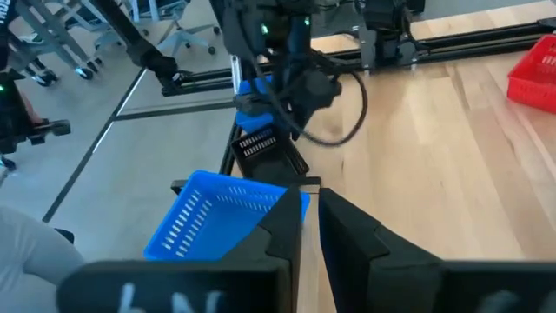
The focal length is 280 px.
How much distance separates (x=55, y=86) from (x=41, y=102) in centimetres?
24.3

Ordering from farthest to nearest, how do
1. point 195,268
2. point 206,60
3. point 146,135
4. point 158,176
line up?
point 206,60 → point 146,135 → point 158,176 → point 195,268

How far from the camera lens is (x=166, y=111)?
217.7 cm

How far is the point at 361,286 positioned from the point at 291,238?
1.9 cm

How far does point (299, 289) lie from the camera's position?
1.399ft

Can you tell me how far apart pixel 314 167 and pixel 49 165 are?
2.364m

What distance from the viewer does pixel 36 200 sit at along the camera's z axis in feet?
6.214

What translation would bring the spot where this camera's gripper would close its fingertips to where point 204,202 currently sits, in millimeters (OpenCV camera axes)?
(-105, 44, 256)

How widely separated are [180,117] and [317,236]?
6.070 ft

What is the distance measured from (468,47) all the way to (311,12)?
500mm

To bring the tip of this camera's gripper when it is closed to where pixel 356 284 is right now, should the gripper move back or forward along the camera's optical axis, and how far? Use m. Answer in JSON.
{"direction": "back", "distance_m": 0.042}

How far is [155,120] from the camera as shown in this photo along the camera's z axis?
7.055 ft

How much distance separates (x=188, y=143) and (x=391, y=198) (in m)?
1.632

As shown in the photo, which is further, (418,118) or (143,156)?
(143,156)

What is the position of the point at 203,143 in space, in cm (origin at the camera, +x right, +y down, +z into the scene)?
(-49.0, -7.6, 187.4)

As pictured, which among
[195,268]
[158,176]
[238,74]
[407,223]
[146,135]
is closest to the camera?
[195,268]

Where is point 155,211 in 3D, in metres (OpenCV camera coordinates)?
(-0.701, 0.328, 1.606)

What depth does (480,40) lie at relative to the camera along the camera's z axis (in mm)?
661

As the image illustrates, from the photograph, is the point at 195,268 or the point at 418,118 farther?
the point at 418,118

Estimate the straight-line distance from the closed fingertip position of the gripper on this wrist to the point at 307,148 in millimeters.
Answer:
495

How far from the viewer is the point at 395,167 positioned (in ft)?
1.704

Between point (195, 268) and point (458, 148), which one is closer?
point (195, 268)

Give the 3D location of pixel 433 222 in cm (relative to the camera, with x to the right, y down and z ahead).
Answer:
(24.6, 10.7, 44.1)

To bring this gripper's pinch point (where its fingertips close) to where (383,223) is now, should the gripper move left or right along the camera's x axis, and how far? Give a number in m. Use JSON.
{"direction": "right", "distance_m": 0.164}

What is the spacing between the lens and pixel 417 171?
0.502 m

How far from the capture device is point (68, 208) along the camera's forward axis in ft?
5.870

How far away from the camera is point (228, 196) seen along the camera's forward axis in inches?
14.22
